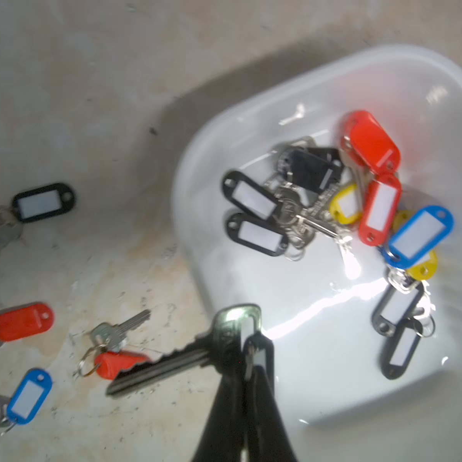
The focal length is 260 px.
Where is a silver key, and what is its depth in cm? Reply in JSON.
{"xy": [4, 226], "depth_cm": 20.0}
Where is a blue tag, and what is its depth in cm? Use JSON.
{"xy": [35, 387], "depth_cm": 21.0}
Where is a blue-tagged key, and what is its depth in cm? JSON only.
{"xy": [427, 228], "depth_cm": 17.1}
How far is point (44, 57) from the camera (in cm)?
18.9
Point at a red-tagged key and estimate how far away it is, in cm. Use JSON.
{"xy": [19, 323], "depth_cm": 20.4}
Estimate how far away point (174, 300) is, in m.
0.203
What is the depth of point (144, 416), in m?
0.212
